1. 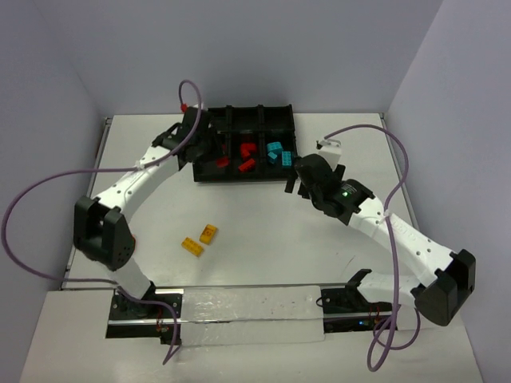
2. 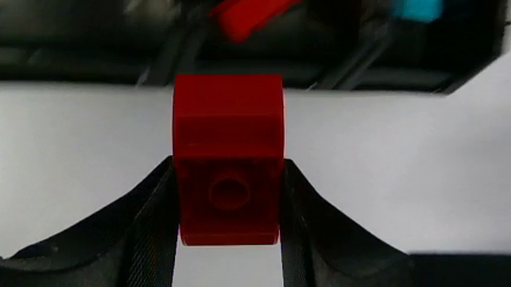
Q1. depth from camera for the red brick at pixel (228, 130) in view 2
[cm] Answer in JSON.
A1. {"value_cm": 12.8}

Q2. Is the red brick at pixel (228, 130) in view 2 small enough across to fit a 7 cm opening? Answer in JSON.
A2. {"value": true}

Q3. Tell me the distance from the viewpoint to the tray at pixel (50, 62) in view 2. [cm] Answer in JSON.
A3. {"value_cm": 24.6}

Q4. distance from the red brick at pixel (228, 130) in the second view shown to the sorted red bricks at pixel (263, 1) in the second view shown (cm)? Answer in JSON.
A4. {"value_cm": 18.3}

